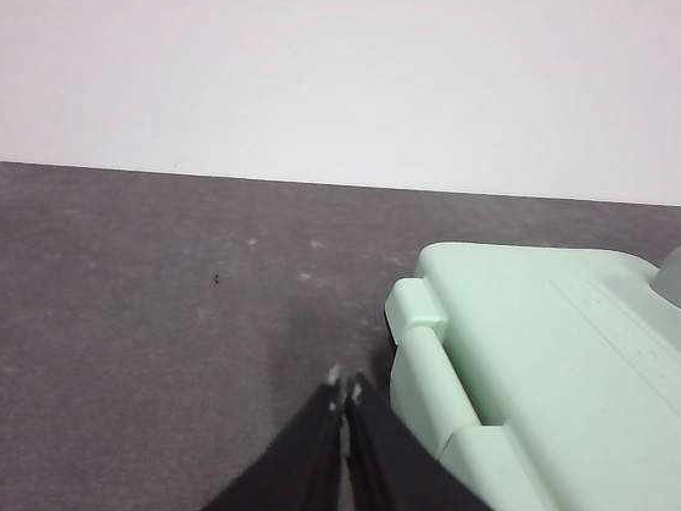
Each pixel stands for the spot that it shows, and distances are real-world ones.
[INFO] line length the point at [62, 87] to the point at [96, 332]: 396 mm.
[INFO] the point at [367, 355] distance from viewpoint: 394 mm.
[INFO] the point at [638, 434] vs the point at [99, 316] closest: The point at [638, 434].
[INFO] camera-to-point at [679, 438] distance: 211 mm.
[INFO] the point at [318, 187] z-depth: 727 mm.
